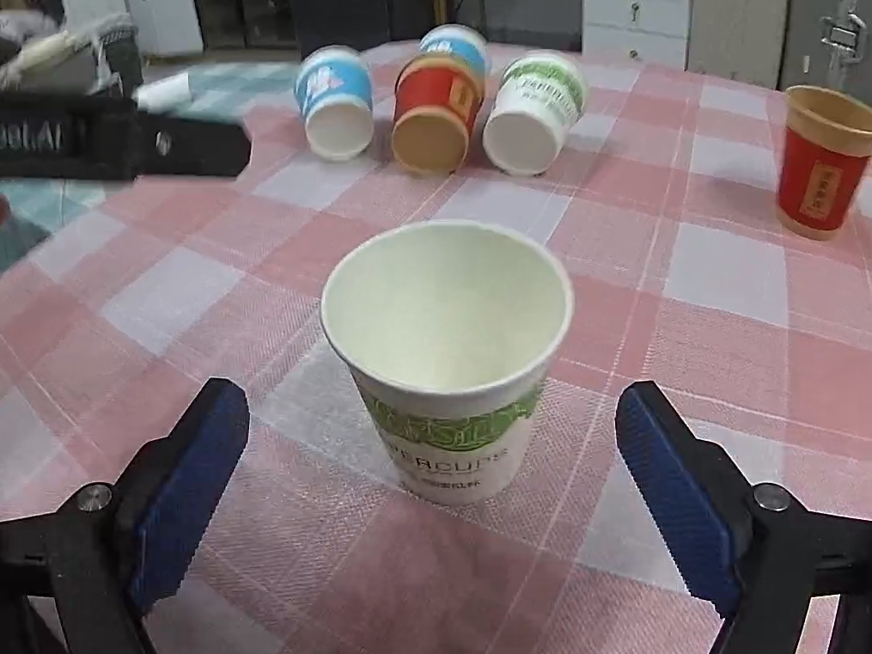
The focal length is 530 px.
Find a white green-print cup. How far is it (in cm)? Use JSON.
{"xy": [448, 318], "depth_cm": 18.5}
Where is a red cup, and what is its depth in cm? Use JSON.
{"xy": [835, 131], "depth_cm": 23.9}
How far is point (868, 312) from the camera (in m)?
0.23
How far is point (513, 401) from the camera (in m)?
0.13
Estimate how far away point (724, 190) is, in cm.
34.1
